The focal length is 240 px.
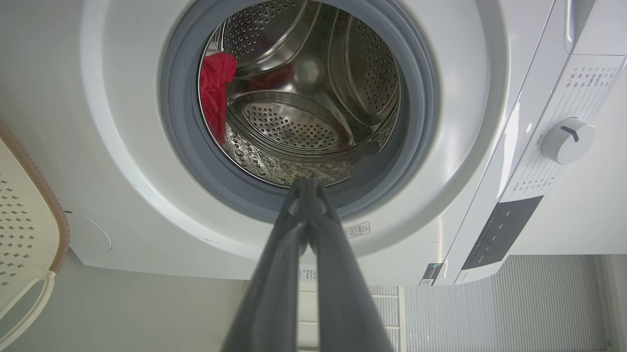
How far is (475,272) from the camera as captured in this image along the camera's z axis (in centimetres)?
42.9

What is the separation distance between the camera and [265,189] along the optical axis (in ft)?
1.407

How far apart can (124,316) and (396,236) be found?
28.88 inches

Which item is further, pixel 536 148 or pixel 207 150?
pixel 207 150

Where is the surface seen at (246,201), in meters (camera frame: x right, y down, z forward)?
(-0.104, 0.051, 0.383)

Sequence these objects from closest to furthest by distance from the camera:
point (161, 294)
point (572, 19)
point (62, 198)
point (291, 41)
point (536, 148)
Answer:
point (572, 19) → point (536, 148) → point (62, 198) → point (291, 41) → point (161, 294)

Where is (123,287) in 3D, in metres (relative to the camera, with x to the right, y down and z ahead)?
(-0.500, 0.313, 0.620)

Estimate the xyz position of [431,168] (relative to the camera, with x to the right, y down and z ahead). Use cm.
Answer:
(16.5, -0.2, 33.2)

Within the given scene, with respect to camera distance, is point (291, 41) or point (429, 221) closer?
point (429, 221)

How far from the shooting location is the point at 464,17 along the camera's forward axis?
0.239 metres

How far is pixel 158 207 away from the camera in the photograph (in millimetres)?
373

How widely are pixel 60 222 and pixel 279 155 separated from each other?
1.667 ft

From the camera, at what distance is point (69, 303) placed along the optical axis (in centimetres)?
47.2

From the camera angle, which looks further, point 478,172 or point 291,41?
point 291,41

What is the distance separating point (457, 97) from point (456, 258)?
0.277 metres

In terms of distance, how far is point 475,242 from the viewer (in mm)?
384

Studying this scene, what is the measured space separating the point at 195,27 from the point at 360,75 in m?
0.462

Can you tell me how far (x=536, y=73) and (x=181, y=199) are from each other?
49.9 centimetres

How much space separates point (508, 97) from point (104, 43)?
466 mm

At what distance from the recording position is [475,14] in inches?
9.21

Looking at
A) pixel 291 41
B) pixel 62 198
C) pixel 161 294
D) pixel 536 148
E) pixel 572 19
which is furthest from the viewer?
pixel 161 294

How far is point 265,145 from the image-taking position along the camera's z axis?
74.0 cm

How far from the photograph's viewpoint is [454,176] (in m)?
0.332
